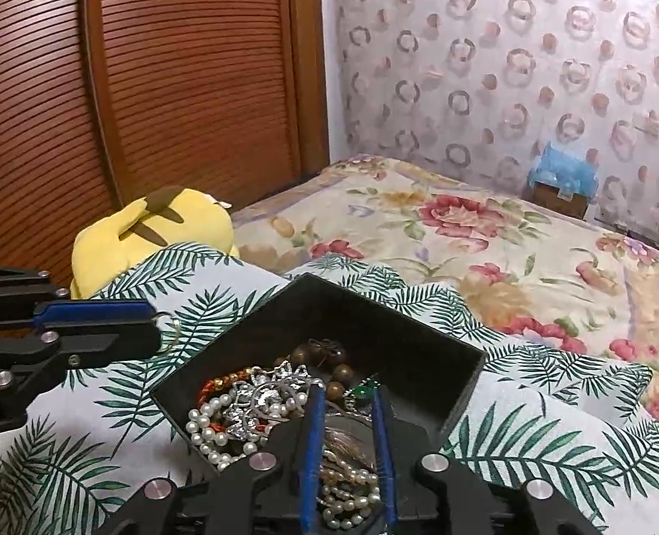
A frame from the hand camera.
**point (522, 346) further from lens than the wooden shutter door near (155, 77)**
No

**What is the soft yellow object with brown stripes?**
It is a plush toy.

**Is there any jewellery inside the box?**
Yes, there is.

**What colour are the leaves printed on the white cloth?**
The leaves are dark green.

